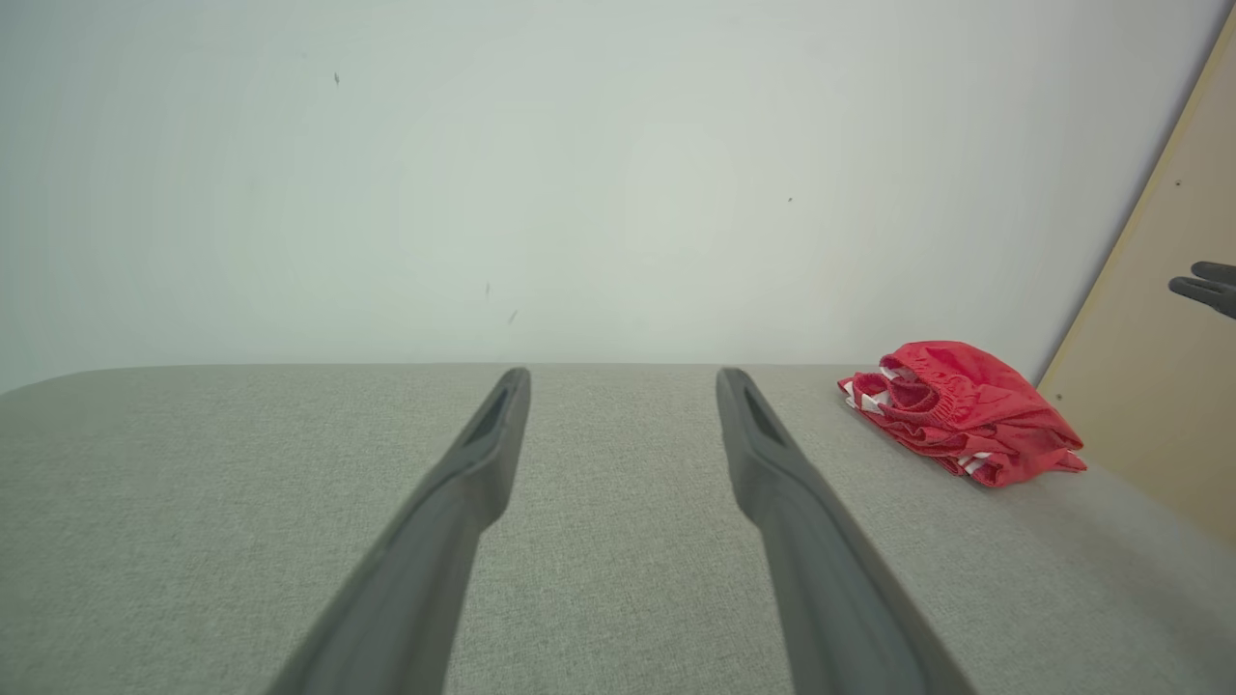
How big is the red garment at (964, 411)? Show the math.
True size ~ 20.1 cm
Edge pixels: (882, 358), (1055, 469)
Apparent size = sqrt((1055 - 882)**2 + (469 - 358)**2) = 206 px
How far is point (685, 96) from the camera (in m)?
0.54
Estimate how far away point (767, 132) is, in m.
0.60
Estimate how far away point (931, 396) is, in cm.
41.3
